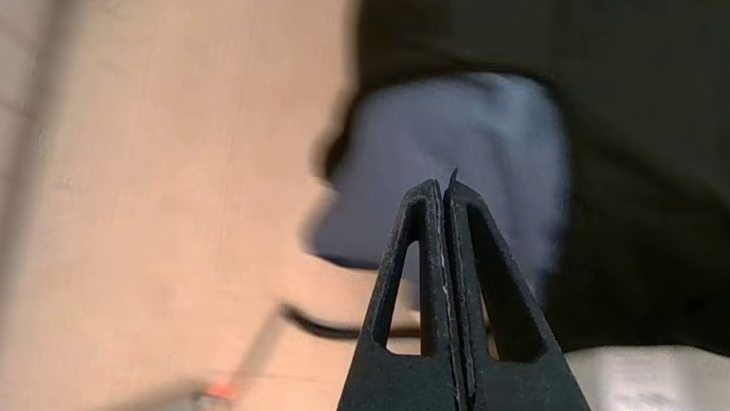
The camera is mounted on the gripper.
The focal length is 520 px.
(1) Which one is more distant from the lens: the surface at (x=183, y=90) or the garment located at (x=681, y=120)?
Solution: the surface at (x=183, y=90)
